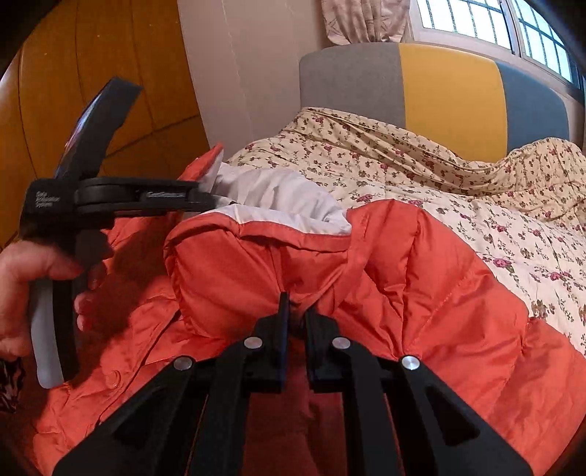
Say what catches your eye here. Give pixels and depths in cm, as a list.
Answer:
- orange jacket [403,278]: 14.2 cm

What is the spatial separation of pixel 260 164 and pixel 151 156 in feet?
3.326

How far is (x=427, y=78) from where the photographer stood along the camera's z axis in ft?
1.533

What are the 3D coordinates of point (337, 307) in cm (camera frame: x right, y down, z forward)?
(2.8, 4.0, 13.5)

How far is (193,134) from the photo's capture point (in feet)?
4.363

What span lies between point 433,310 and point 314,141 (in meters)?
0.716

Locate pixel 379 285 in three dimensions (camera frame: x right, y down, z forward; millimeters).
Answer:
(59, 28, 144)

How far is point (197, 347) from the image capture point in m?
0.130

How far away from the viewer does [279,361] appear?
7.1 centimetres

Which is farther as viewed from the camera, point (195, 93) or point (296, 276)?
point (195, 93)

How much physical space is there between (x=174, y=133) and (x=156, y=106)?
241 mm

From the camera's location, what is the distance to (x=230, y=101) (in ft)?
3.883

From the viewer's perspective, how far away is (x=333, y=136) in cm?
69.0

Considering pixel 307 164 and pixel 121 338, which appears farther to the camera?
pixel 307 164

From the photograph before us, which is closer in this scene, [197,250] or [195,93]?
[197,250]

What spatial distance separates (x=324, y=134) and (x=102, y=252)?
2.417 ft

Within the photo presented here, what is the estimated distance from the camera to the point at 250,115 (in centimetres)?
119.4

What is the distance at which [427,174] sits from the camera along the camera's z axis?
22.49 inches
